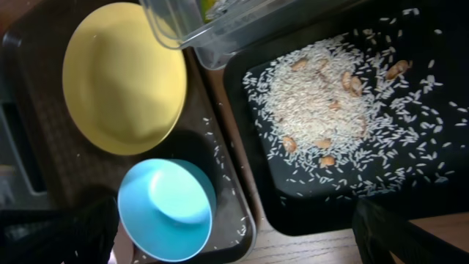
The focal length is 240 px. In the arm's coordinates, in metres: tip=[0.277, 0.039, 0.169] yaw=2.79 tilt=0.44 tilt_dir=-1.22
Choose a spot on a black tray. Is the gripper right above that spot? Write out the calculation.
Black tray: pixel (300, 215)
Where the gripper would land: (279, 147)
Gap right in the image ≈ 0.026 m
Gap up in the image ≈ -0.074 m
Image right, in the arm's axes = (cos(yaw), sin(yaw)) = (cos(2.79), sin(2.79)) = (-0.939, 0.344)
Image up, in the arm's axes = (-sin(yaw), cos(yaw)) = (-0.344, -0.939)
Move = gap right × image right + gap up × image up = 0.026 × (-0.939, 0.344) + (-0.074) × (-0.344, -0.939) = (0.001, 0.078) m
Target = tip + move = (0.277, 0.039) + (0.001, 0.078) = (0.278, 0.117) m
Distance to move = √(0.001² + 0.078²) = 0.078 m
Lined up (within 0.02 m)? 0.078 ≥ 0.02, so no
